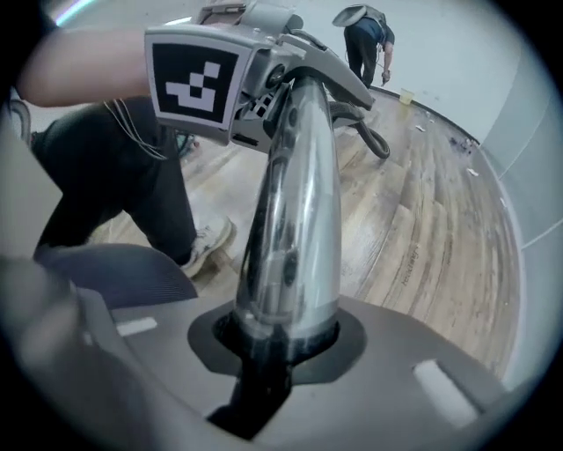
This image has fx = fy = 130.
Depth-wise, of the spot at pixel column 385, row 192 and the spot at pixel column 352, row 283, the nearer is the spot at pixel column 352, row 283.
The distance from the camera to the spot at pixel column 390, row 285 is 33.2 centimetres.
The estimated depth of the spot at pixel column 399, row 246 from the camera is 38.7 centimetres.
